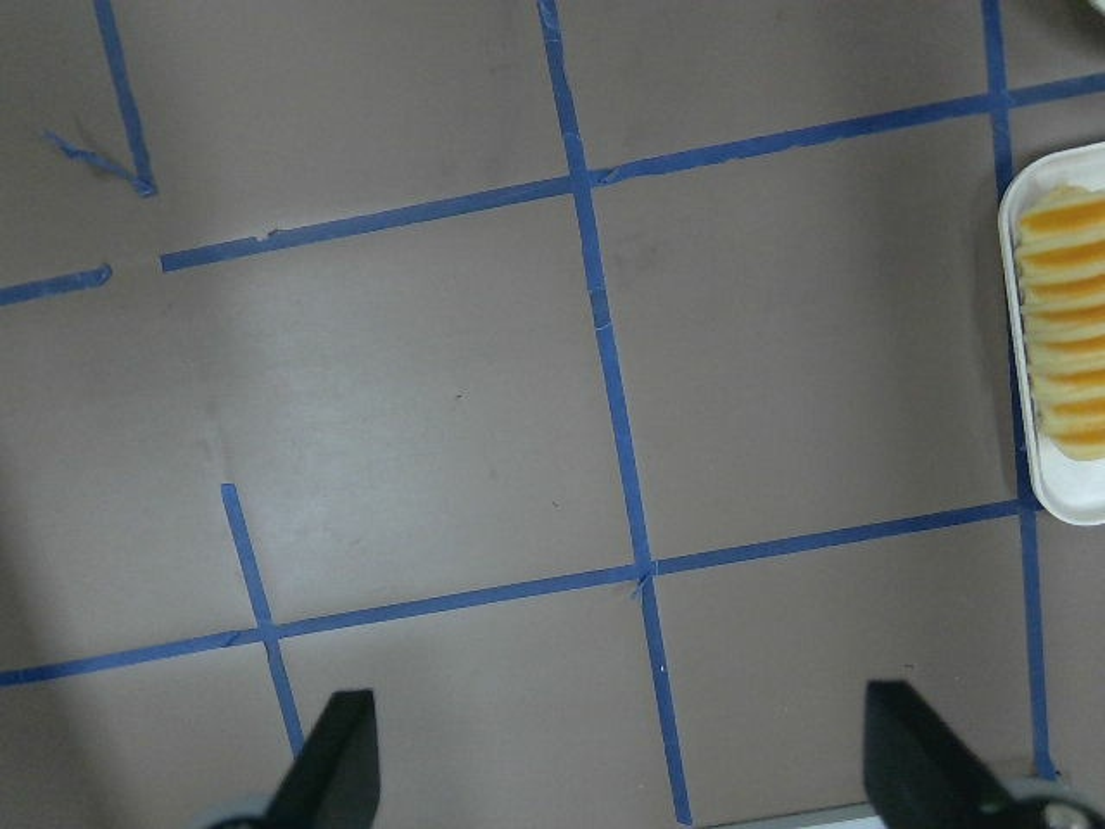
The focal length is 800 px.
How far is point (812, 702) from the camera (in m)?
0.52
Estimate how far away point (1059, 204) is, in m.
0.43
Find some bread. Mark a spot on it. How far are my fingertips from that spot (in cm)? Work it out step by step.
Where the fingertips would meet: pixel (615, 703), depth ≈ 16.0 cm
Bread: pixel (1060, 251), depth ≈ 42.6 cm
Ahead = object depth - fingertip depth = 42.6 - 16.0 = 26.6 cm
Right of the fingertips ≈ 25.7 cm
Down from the fingertips ≈ -14.5 cm
Total distance = √(ahead² + right² + down²) = √(26.6² + 25.7² + (-14.5)²) = 39.7 cm
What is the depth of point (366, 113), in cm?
45.4
